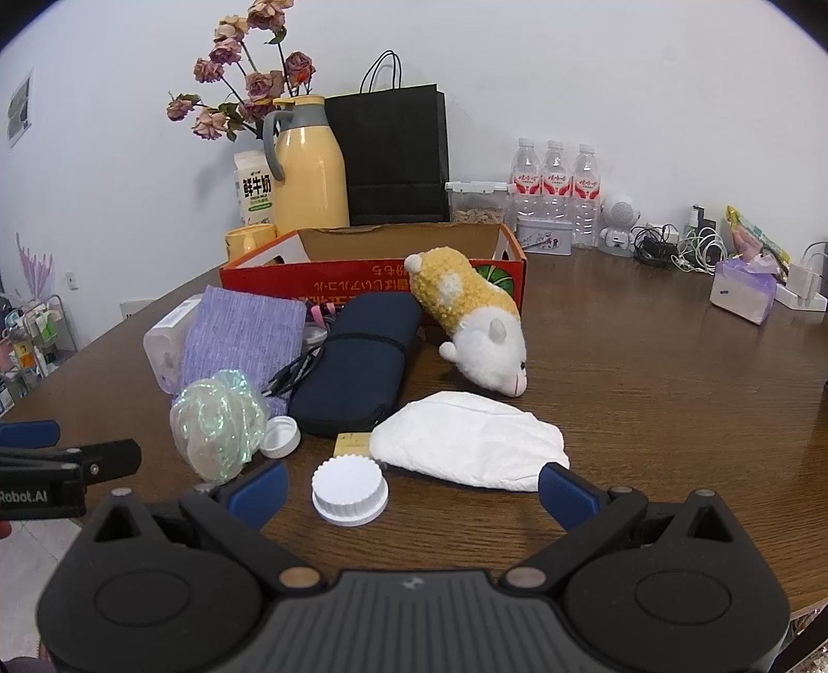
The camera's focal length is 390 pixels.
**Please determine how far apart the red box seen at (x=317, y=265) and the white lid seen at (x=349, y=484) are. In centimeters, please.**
24.8cm

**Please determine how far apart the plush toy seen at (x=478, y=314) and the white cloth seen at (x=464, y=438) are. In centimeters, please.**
10.3cm

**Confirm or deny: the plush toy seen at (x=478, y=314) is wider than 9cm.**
no

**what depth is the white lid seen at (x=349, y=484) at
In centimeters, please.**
19.1cm

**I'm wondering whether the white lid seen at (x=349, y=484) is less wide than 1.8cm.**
no

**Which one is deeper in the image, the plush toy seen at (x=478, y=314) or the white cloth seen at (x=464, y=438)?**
the plush toy

